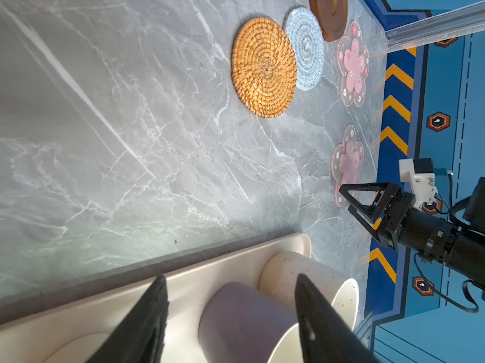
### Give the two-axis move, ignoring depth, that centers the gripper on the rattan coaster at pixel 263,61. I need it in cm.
4.1cm right, 6.9cm up

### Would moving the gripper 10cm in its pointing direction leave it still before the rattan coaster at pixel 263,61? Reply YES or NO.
YES

